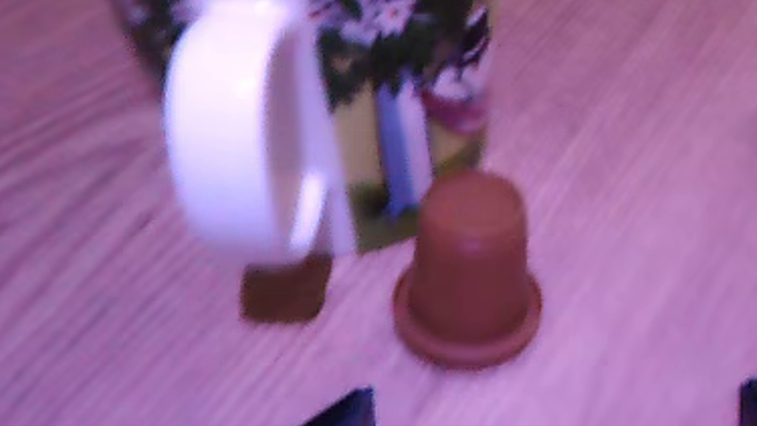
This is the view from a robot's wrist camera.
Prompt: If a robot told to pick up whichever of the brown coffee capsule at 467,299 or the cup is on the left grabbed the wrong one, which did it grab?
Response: The brown coffee capsule.

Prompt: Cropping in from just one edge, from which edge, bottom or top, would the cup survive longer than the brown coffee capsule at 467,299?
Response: Bottom.

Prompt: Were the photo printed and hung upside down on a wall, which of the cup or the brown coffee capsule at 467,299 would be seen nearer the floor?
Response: The cup.

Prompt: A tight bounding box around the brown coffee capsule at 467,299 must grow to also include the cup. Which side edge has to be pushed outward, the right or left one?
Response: Left.

